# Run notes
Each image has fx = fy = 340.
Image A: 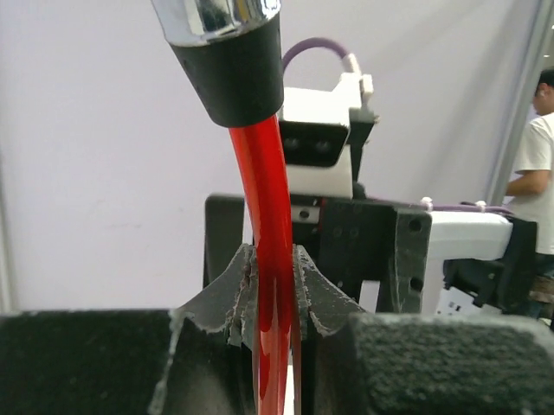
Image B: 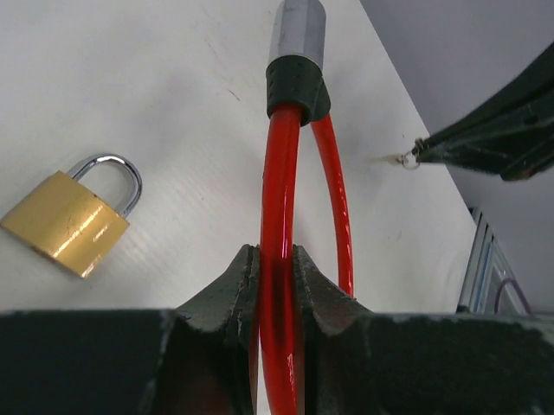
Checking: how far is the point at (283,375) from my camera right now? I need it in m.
0.12 metres
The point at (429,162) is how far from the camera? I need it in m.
0.29 metres
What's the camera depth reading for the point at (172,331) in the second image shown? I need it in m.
0.04 metres
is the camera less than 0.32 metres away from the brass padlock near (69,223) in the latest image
yes
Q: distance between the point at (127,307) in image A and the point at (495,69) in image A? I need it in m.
0.92 metres
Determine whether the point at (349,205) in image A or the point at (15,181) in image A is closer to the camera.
the point at (349,205) in image A
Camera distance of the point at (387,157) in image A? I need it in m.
0.70 metres
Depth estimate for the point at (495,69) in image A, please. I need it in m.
0.66 metres
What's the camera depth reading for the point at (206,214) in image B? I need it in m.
0.25 metres
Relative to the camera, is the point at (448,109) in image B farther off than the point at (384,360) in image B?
yes
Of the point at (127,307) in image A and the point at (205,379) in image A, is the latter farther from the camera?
no
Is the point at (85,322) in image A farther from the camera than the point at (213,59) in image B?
no
